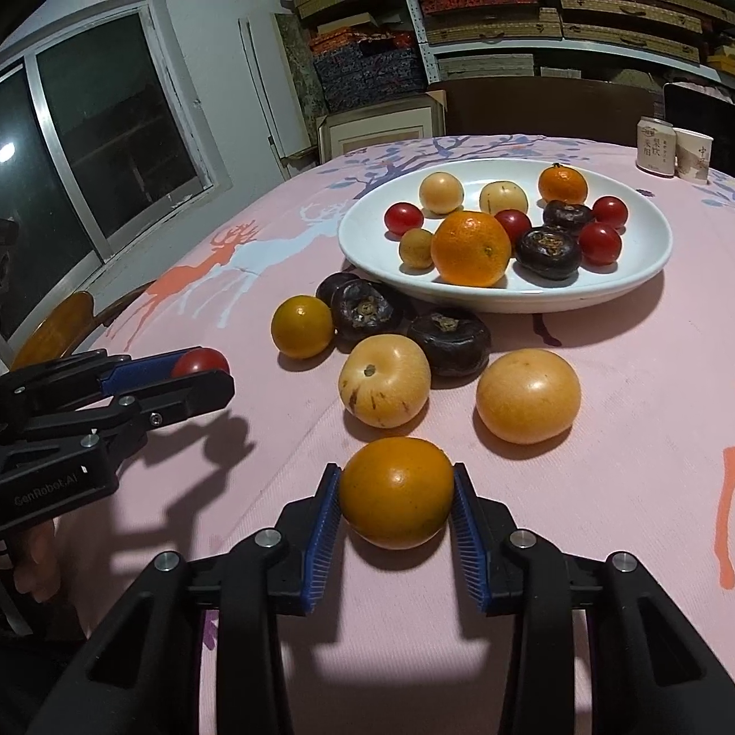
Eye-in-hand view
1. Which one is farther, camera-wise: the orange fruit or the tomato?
tomato
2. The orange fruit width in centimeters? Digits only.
3.7
